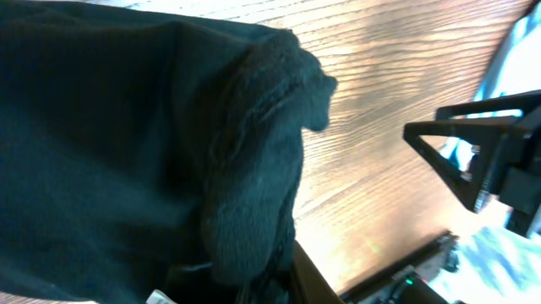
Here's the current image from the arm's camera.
Measure how far pixel (24, 192) and pixel (519, 113) are from each other. Give it in centimetres. Roughly is fine.
36 cm or so.
Measure how far pixel (301, 192) and pixel (51, 33) are from each other. Give it in centimetres. Roughly is fine.
25 cm or so.
Measure how far pixel (16, 237) and pixel (448, 30) are from each other. Give it in centimetres. Roughly is fine.
46 cm or so.
Is pixel (448, 30) more distant from the camera than 15 cm? Reply YES or NO.
YES
Which has more distance from the camera: pixel (301, 192) or pixel (24, 192)?
It would be pixel (301, 192).
Is pixel (340, 175) more in the foreground than pixel (16, 237)? Reply YES or NO.
NO
